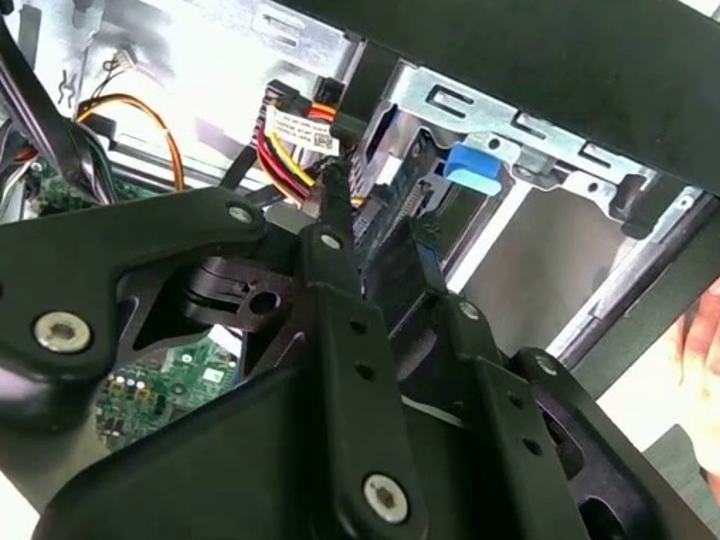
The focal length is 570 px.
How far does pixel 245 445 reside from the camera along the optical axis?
0.231 feet

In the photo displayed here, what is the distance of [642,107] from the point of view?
0.473 ft

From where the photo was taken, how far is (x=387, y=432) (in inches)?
2.91

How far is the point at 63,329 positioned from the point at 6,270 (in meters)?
0.012

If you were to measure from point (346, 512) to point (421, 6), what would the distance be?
0.109 metres

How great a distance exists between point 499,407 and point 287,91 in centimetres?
12.6

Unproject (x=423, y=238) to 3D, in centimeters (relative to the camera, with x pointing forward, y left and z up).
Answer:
(14.5, -1.6, 0.8)

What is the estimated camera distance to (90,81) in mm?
284

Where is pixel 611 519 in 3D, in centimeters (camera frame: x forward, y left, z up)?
(9.8, -4.3, -4.2)

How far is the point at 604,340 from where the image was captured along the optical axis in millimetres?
191

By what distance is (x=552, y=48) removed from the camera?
0.134 metres

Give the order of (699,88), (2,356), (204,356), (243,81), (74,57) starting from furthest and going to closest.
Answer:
(204,356)
(243,81)
(74,57)
(699,88)
(2,356)

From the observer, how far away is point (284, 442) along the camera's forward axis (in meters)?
0.074

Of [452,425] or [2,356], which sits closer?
[2,356]

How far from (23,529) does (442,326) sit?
0.265ft

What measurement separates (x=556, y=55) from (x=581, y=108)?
0.016 meters

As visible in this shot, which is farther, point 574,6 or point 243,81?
point 243,81

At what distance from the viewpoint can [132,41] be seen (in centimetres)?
28.2

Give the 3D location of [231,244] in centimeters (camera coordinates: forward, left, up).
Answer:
(10.2, 2.4, 0.5)

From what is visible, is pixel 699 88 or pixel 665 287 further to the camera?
pixel 665 287

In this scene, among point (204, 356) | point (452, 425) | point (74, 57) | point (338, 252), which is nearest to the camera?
point (452, 425)

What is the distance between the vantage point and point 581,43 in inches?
5.27
